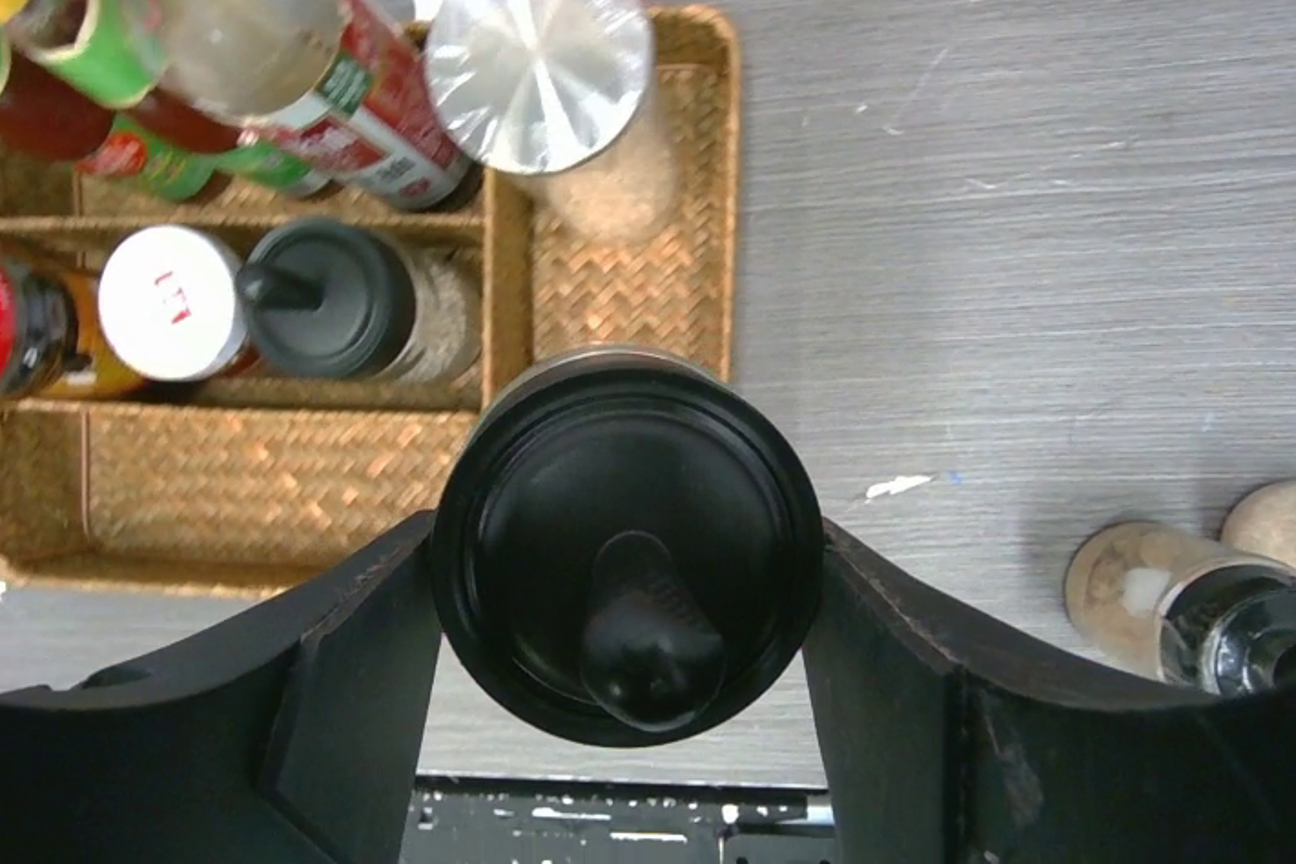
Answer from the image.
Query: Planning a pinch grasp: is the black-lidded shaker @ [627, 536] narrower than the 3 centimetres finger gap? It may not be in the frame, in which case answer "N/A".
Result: No.
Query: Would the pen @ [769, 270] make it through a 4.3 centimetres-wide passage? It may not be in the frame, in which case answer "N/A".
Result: N/A
